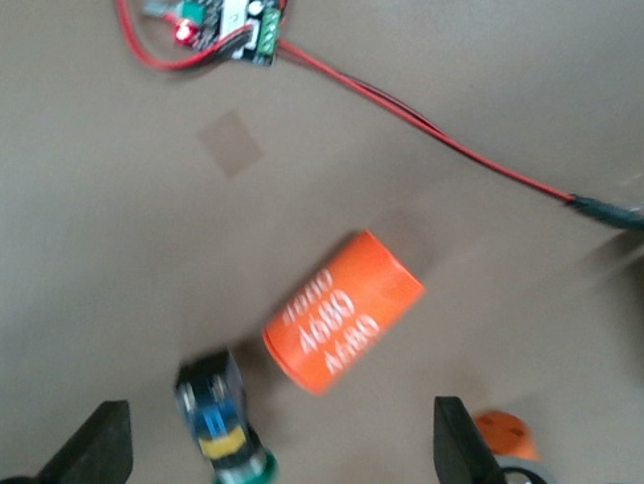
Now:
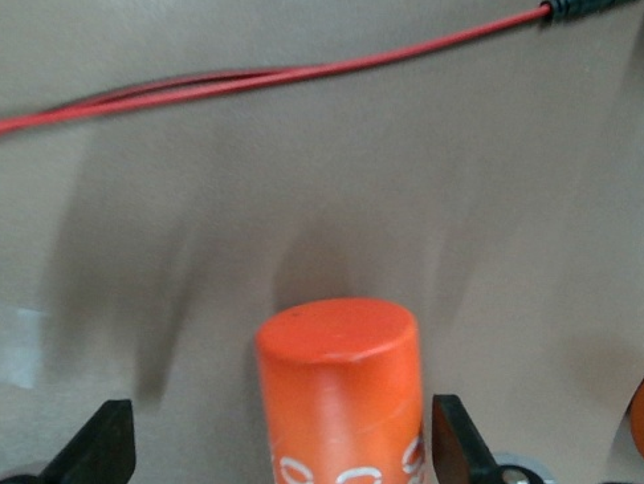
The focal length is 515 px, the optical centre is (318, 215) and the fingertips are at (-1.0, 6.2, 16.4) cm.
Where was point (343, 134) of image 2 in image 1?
[443, 180]
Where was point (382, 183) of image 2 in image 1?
[442, 215]
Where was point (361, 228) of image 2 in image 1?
[418, 227]
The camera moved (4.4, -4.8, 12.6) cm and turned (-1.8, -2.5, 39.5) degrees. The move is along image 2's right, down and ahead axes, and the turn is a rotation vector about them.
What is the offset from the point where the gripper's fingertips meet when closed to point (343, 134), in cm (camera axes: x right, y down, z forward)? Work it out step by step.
Match in image 1: (443, 180)
Lens distortion: small
Corrected for the turn = (443, 180) rotated by (1.8, 2.5, -39.5) degrees = (409, 84)
Disparity in x = 409 - 343 = 66 px
Pixels from centre = 409 - 318 = 91 px
Depth = (focal length · move right - pixels from centre · move ahead) / disparity = (515 · 4.4 - 91 · 12.6) / 66 = (2266 - 1146.6) / 66 = 1119.4 / 66 = 17.0 cm
Right of the camera = (x - centre x) · depth / focal length = (343 - 318) · 17.0 / 515 = 0.8 cm
Down from the camera = (y - centre y) · depth / focal length = (134 - 215) · 17.0 / 515 = -2.7 cm
From the fingertips = (right, down, depth) - fingertips = (0.8, -2.7, 17.0) - (-1.0, 6.2, 16.4) = (1.8, -8.9, 0.6) cm
If I closed now, would that point be between the fingertips? no
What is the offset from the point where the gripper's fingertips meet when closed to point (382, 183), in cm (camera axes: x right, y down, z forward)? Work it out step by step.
Match in image 1: (442, 215)
Lens distortion: small
Corrected for the turn = (442, 215) rotated by (1.8, 2.5, -39.5) degrees = (430, 112)
Disparity in y = 112 - 183 = -71 px
Pixels from centre = 112 - 215 = -103 px
Depth = (focal length · move down - pixels from centre · move ahead) / disparity = (515 · (-4.8) - (-103) · 12.6) / (-71) = (-2472 - (-1297.8)) / (-71) = -1174.2 / (-71) = 16.5 cm
Right of the camera = (x - centre x) · depth / focal length = (382 - 318) · 16.5 / 515 = 2.1 cm
Down from the camera = (y - centre y) · depth / focal length = (183 - 215) · 16.5 / 515 = -1.0 cm
From the fingertips = (right, down, depth) - fingertips = (2.1, -1.0, 16.5) - (-1.0, 6.2, 16.4) = (3.1, -7.2, 0.1) cm
If I closed now, would that point be between the fingertips? no
